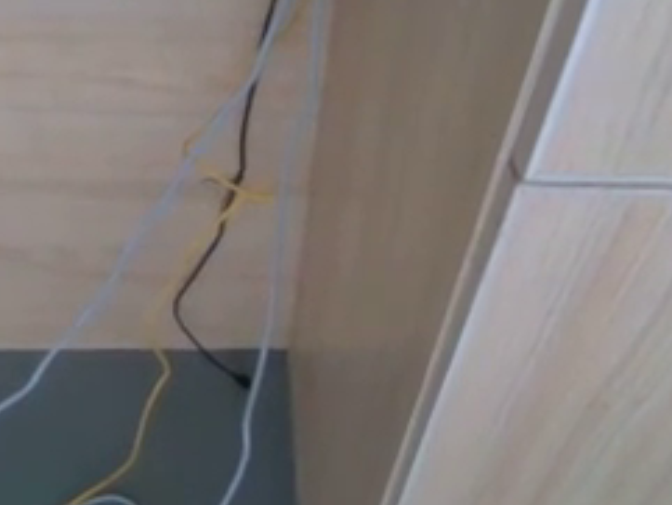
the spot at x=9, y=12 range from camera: 0.85 metres
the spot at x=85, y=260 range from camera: 1.12 metres
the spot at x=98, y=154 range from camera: 1.00 metres
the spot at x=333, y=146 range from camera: 0.85 metres
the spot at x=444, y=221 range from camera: 0.48 metres
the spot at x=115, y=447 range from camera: 1.17 metres
